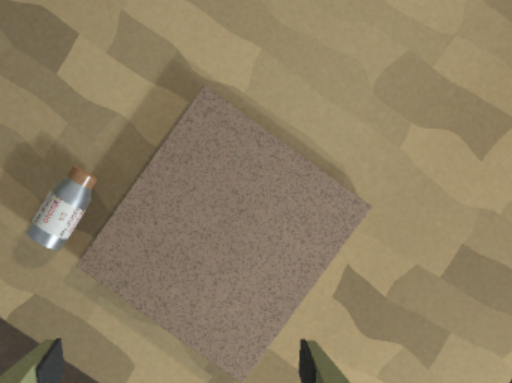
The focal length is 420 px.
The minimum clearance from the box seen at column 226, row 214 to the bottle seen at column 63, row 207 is 2.6cm.
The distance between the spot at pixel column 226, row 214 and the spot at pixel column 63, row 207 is 17.6cm.
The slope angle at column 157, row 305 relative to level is 0°.
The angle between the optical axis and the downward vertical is 4°.
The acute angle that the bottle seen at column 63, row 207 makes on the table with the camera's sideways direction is 58°.
